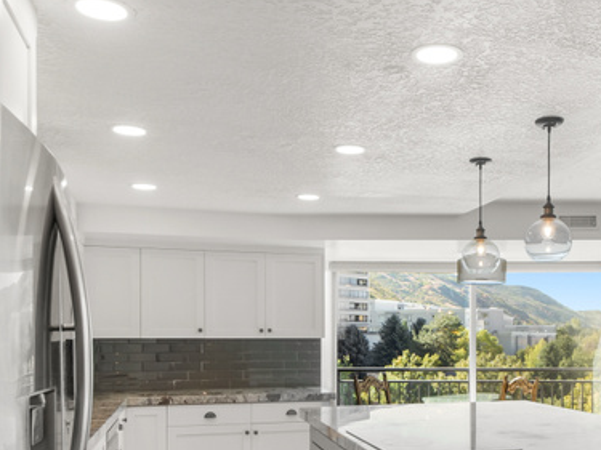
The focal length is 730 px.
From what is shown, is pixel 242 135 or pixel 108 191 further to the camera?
pixel 108 191

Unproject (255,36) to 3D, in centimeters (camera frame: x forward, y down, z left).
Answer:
(245, -58, 12)

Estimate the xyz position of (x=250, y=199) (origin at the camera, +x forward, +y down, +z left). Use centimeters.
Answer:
(508, -15, 30)

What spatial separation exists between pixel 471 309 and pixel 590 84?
4.51m

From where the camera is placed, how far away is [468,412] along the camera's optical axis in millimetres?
3495

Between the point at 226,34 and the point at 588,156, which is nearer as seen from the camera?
the point at 226,34

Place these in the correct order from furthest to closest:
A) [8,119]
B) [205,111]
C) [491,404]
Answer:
[491,404] > [205,111] > [8,119]

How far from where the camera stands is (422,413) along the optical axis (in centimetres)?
341

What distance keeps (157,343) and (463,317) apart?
289cm

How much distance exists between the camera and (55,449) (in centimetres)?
151

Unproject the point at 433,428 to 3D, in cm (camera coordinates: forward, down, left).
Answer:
(289, 84, -55)

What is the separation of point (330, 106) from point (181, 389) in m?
3.47

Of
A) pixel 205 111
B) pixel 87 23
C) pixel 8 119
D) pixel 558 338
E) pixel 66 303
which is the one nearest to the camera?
pixel 8 119

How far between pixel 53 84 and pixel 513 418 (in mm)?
2344

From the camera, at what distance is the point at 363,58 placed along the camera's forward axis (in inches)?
101

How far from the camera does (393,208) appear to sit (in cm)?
535

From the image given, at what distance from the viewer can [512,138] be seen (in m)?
3.48

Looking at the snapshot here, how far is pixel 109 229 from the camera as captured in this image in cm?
544

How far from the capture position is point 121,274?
5.59 m

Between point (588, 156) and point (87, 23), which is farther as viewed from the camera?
point (588, 156)

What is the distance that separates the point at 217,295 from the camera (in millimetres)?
5720

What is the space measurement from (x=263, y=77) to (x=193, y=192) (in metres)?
2.20

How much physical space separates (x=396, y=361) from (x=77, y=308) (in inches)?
211
